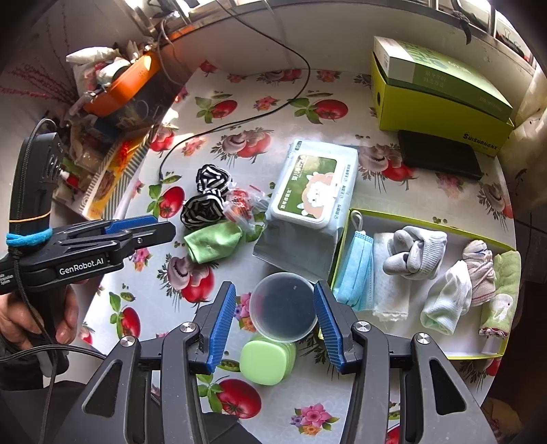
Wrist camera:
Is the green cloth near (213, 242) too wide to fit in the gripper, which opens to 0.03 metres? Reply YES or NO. YES.
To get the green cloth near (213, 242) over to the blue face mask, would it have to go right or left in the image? Right.
